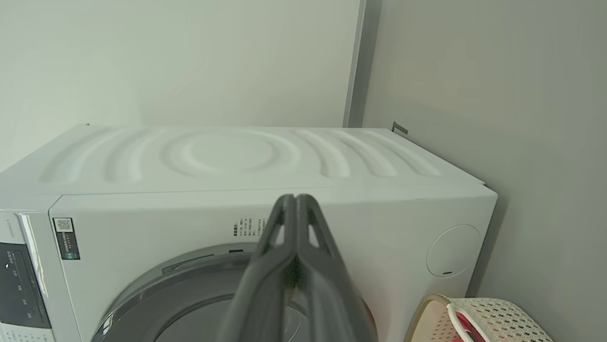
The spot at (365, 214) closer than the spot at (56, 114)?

Yes

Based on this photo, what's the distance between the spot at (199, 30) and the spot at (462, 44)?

68.0 cm

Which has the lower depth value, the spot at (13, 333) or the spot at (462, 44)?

The spot at (13, 333)

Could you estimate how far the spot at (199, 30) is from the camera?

96.6 cm

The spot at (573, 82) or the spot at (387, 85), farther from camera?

The spot at (387, 85)

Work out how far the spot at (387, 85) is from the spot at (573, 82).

59.3 cm

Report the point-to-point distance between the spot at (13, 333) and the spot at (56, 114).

67.2 cm

